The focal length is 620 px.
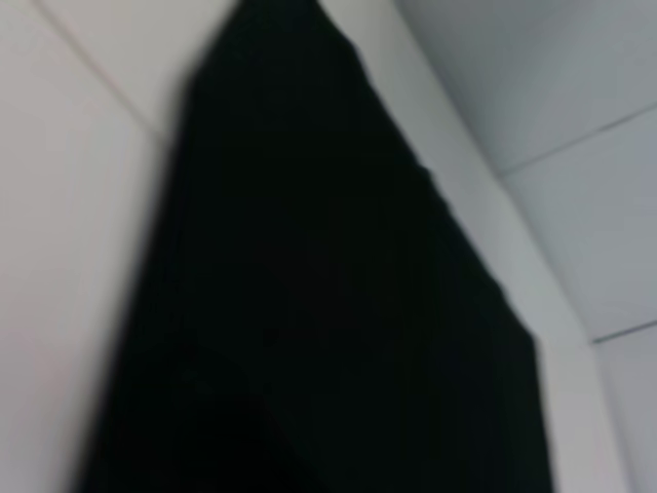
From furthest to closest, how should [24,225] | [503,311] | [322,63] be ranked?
[503,311] > [322,63] > [24,225]

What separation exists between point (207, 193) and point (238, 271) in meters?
0.039

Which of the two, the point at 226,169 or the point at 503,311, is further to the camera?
the point at 503,311

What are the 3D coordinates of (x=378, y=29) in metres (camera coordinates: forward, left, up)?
(0.674, -0.061, 0.236)

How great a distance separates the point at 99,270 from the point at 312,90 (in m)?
0.267

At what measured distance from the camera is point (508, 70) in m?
0.792

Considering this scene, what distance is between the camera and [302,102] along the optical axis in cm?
42.4

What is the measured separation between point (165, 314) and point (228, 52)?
18.5 cm

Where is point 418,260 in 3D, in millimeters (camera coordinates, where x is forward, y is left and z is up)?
(502, -78, -9)

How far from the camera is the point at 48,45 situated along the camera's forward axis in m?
0.242

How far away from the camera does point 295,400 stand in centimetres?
28.8

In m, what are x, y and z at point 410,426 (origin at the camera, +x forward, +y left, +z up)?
(0.379, -0.053, -0.107)

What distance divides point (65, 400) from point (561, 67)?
2.444 feet

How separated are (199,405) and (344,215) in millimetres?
206

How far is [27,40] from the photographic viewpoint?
0.234 m

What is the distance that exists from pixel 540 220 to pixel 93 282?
808 millimetres

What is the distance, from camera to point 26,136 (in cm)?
21.7

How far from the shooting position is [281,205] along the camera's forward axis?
0.346 m

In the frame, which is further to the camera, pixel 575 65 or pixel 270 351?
pixel 575 65

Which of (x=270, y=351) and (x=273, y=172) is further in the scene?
(x=273, y=172)

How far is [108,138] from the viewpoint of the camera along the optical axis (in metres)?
0.252

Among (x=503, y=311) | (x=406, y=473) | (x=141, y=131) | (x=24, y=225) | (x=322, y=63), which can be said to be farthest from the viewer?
(x=503, y=311)

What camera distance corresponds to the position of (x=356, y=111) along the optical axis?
0.511 m
